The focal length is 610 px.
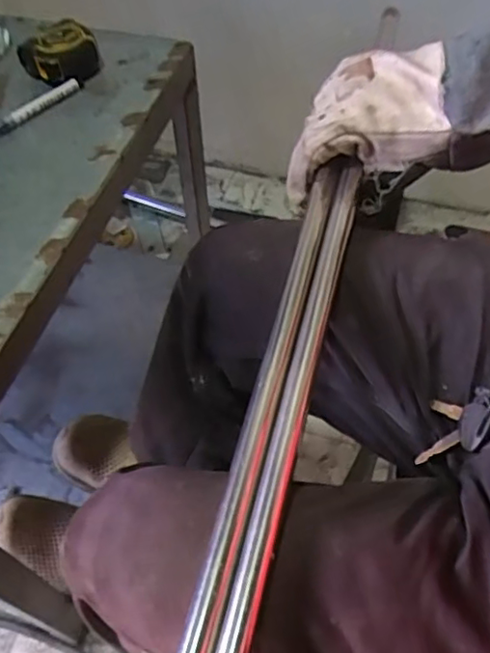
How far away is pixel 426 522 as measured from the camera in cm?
36.5

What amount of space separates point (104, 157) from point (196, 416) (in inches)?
11.01

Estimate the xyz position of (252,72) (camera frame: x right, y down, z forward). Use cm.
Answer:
(1.5, -58.5, 145.7)

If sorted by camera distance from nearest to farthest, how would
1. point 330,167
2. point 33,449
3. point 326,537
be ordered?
1. point 326,537
2. point 330,167
3. point 33,449

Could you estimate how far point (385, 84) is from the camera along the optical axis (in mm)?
481

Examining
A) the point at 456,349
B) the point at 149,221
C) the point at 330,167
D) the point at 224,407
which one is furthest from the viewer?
the point at 149,221

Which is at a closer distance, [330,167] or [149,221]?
[330,167]

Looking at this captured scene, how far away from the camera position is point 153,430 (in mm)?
638

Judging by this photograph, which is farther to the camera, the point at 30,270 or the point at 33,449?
the point at 33,449

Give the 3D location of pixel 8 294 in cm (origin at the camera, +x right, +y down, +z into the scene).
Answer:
(-20.5, -2.7, 52.2)

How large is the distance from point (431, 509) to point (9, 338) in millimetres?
350

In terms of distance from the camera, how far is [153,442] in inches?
25.53

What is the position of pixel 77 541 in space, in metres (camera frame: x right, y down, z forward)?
(-0.103, 0.132, 0.361)

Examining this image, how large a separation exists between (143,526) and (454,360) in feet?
0.821

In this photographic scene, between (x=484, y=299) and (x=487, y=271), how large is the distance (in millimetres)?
24

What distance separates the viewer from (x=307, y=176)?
0.516 m

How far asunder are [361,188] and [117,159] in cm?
25.6

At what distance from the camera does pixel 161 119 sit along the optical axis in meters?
0.712

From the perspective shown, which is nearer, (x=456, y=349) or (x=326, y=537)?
(x=326, y=537)

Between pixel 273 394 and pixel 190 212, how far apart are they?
602mm

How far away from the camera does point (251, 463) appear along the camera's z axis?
1.166 feet

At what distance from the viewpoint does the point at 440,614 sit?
313 millimetres

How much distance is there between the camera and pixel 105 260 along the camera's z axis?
3.499 ft
